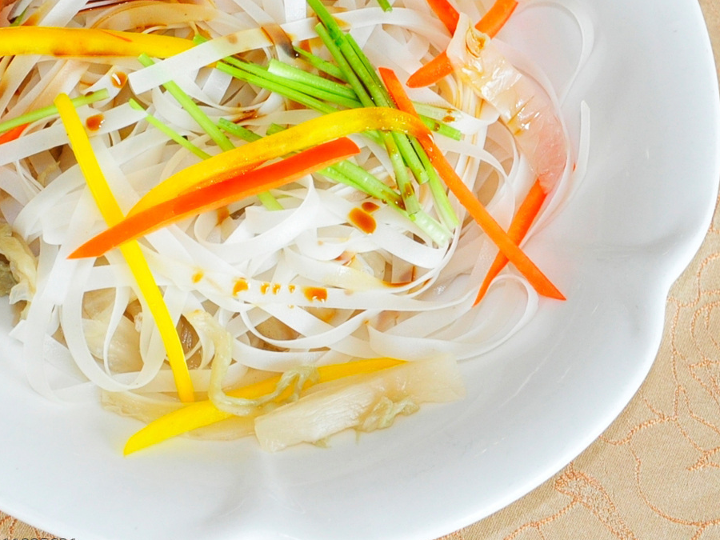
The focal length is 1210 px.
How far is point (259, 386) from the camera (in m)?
0.319
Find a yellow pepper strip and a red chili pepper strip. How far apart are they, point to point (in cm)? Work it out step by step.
Yellow pepper strip: pixel (126, 249), depth ≈ 30.6 cm
Red chili pepper strip: pixel (216, 198), depth ≈ 30.5 cm
Offset in the image plane ≈ 2.6 cm
Depth offset = 30.6 - 30.5 = 0.1 cm
Total distance = sqrt(offset in the image plane^2 + depth offset^2) = sqrt(2.6^2 + 0.1^2) = 2.6 cm
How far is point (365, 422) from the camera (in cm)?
30.7
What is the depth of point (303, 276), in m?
0.324
